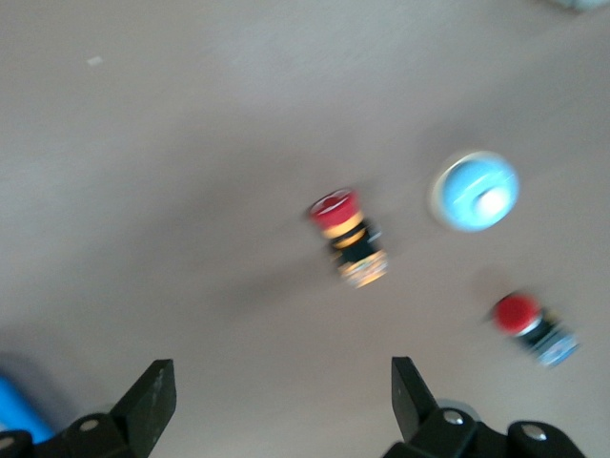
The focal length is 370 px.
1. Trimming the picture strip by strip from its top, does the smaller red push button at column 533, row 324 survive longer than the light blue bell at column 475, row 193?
yes
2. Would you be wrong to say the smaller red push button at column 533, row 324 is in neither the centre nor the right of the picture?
yes
